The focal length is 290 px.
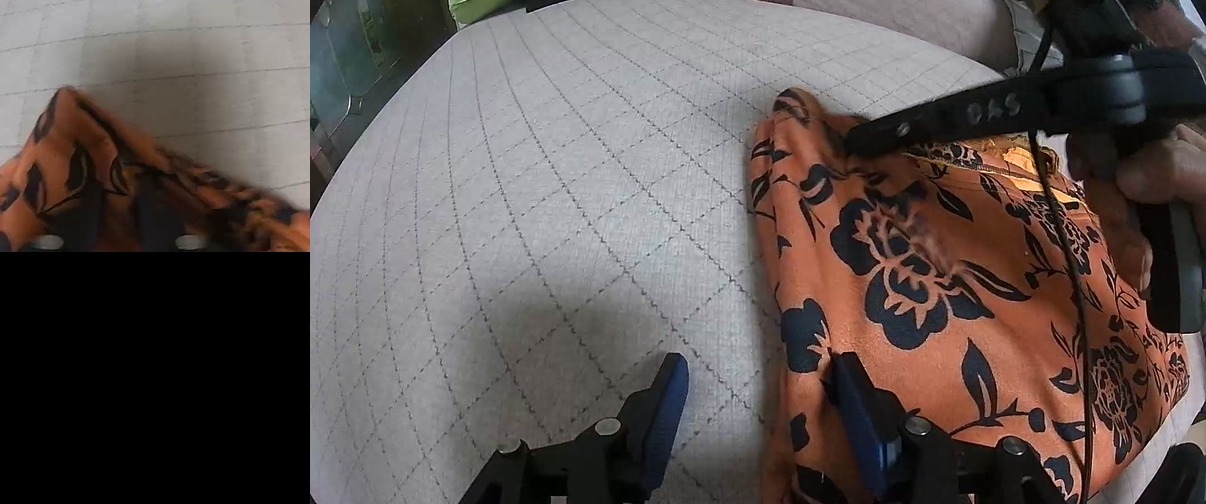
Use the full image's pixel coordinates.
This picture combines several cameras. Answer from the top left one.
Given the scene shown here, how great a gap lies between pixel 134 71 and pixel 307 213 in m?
0.113

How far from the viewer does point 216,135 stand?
140mm

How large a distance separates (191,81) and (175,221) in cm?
8.1

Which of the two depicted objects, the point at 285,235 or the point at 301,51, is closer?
the point at 285,235

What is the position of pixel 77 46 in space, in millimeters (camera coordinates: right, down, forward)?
(-44, -46, 161)

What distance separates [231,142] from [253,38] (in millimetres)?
65

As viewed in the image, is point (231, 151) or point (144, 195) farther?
point (231, 151)

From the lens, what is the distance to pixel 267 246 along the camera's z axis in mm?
114

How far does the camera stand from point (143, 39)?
16.2 centimetres

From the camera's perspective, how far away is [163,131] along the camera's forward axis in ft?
0.464

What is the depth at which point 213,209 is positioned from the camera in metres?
0.120

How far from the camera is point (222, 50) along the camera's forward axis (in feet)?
0.517

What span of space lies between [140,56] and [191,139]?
0.054m

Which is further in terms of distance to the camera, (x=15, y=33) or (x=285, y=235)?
(x=15, y=33)

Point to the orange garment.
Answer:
(33, 201)

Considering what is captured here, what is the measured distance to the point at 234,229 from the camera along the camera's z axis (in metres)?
0.118

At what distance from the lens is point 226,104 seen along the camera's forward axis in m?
0.146

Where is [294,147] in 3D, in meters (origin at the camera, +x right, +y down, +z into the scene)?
(0.071, 0.011, 0.137)
